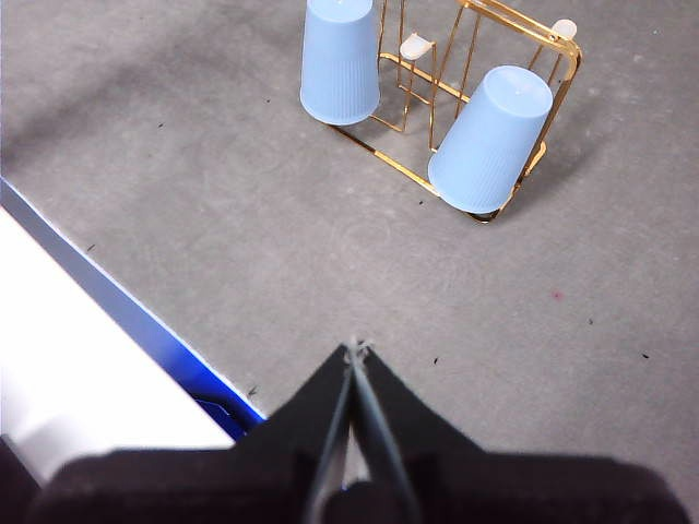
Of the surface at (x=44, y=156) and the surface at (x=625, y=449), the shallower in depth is the surface at (x=625, y=449).
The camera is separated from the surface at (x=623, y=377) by 430 millimetres.
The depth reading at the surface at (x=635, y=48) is 598 millimetres.
